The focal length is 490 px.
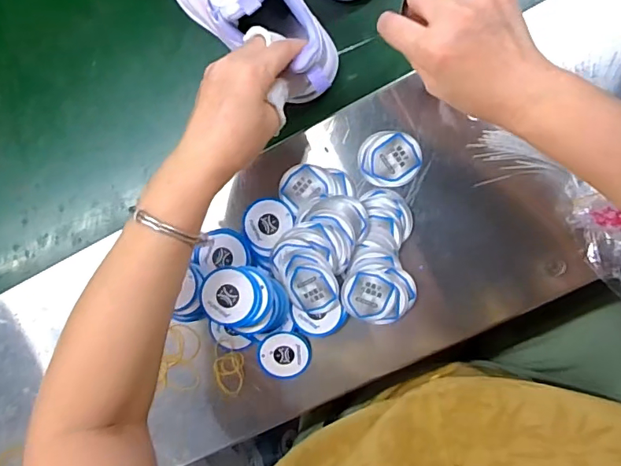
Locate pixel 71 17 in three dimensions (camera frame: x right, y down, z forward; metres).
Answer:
(-0.247, -0.222, 0.501)

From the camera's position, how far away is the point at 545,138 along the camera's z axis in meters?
0.328

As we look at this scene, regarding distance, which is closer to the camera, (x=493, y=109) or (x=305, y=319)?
(x=493, y=109)

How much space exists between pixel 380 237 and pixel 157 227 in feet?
0.631

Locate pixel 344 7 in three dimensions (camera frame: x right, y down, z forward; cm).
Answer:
(3.2, -21.2, 45.7)

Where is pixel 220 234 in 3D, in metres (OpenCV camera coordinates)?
(-0.083, 0.001, 0.451)

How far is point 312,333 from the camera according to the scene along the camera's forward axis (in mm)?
450

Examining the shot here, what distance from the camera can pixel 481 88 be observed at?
0.326 m

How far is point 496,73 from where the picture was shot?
1.052ft

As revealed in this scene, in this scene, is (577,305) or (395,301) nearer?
(395,301)

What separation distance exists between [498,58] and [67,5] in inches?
17.01

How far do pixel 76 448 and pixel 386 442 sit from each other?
0.204m

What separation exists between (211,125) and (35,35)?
294mm

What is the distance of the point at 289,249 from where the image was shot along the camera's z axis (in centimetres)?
43.9

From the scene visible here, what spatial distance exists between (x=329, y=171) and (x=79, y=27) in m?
0.304

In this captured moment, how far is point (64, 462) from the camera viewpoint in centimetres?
30.5

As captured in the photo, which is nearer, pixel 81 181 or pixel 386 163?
pixel 386 163

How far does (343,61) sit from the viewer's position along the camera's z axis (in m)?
0.465

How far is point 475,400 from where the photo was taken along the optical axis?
36.4 centimetres

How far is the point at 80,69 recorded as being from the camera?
19.66 inches

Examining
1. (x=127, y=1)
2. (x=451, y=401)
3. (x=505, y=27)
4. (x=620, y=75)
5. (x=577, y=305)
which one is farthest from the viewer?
(x=577, y=305)

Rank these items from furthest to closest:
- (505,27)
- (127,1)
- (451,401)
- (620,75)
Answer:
(127,1)
(620,75)
(451,401)
(505,27)

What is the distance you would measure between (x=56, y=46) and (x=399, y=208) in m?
0.387
